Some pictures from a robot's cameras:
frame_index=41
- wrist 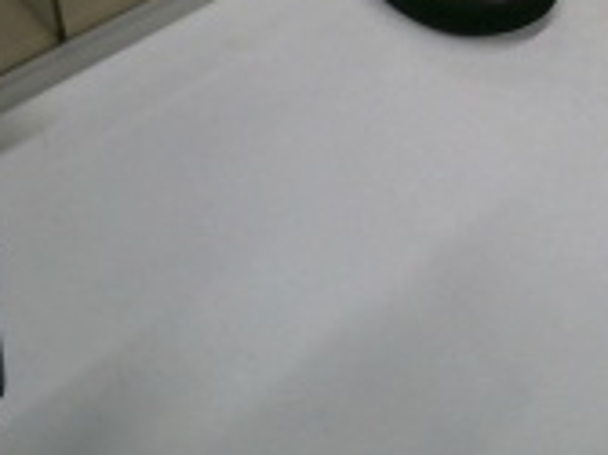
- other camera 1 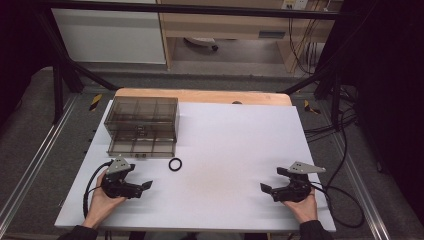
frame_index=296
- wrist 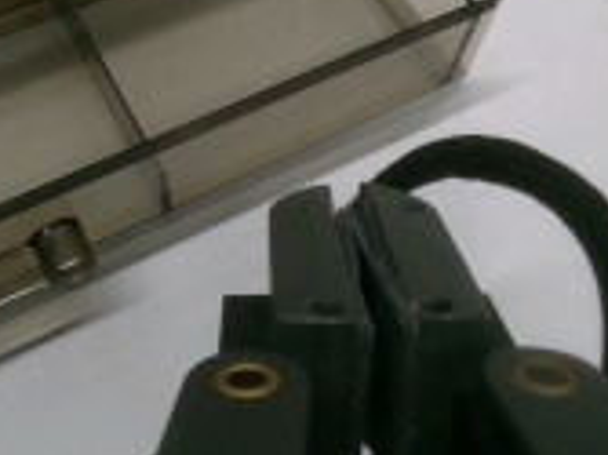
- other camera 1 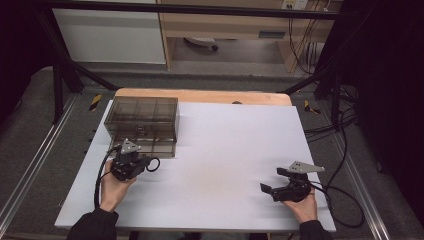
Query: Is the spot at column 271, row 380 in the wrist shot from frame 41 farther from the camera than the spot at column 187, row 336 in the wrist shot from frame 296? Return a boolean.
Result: false
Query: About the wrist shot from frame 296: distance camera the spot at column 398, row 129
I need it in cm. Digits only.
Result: 18.5
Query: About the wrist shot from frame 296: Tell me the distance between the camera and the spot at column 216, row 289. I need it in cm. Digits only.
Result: 16.4
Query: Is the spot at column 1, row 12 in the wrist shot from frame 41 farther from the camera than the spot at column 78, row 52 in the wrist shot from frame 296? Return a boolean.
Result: false
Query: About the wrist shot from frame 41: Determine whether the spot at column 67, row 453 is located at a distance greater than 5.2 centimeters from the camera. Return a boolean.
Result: true
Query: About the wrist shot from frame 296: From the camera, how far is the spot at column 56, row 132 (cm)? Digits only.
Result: 17.5
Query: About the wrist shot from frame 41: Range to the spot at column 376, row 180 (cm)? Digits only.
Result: 14.9
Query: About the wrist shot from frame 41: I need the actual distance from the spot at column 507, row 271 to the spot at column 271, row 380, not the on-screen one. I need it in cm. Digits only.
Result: 4.7
